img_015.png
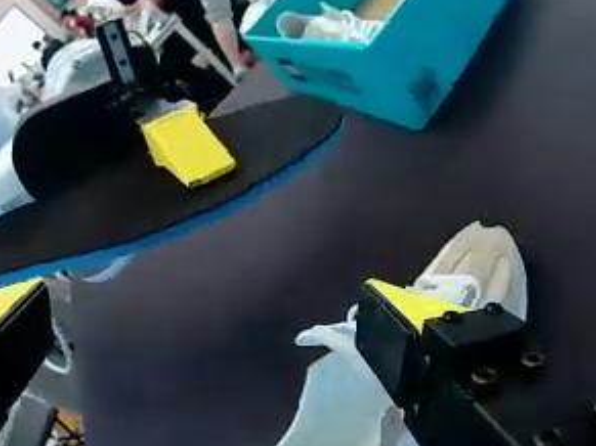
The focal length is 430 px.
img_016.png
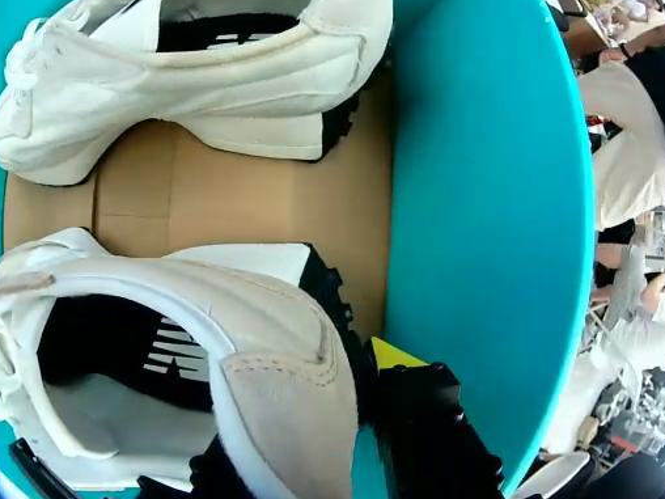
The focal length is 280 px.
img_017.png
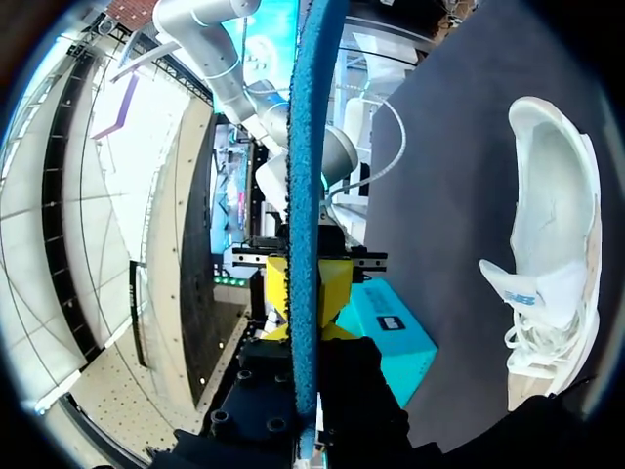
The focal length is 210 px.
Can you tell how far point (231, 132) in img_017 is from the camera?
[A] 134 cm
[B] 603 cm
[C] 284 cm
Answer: [B]
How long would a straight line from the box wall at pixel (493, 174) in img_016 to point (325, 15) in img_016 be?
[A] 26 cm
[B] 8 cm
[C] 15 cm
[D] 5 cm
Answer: [B]
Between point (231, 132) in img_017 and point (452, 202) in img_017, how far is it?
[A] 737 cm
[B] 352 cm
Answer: [A]
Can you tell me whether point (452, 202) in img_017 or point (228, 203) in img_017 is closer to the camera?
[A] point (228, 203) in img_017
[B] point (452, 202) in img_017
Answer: [B]
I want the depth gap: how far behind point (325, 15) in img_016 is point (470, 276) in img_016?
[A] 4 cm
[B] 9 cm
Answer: [A]
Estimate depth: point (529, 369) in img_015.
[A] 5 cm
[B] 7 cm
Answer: [B]
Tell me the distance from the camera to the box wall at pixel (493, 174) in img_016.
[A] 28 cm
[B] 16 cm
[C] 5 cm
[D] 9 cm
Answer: [D]
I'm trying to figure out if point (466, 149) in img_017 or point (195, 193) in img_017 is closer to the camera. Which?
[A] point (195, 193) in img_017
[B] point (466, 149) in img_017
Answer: [B]
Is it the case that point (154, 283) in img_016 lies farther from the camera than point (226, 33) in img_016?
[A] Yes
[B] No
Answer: [B]
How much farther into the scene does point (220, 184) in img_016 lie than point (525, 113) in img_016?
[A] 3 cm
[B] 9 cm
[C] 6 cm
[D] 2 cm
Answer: [B]
